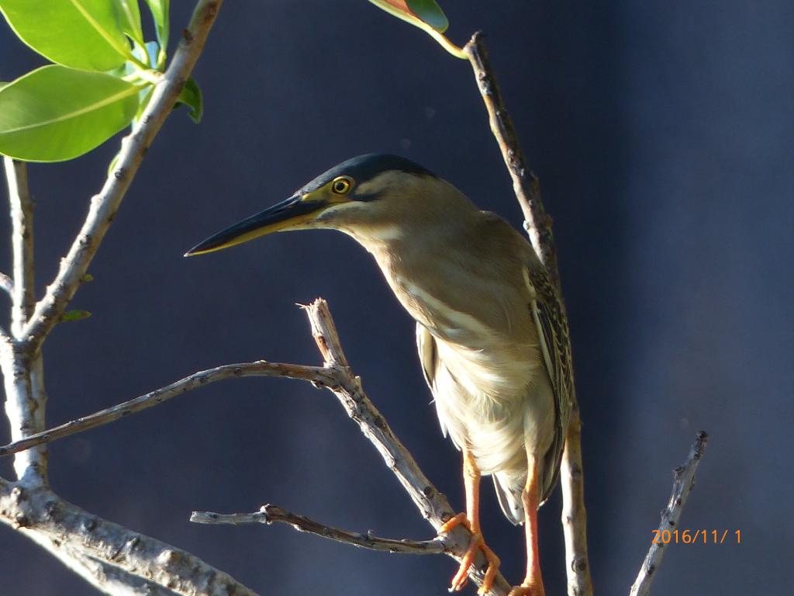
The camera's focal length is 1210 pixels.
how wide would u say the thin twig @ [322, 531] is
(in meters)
0.006 m
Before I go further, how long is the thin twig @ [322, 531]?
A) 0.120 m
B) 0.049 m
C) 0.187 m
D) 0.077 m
A
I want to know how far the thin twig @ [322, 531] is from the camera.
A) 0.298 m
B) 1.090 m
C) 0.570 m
C
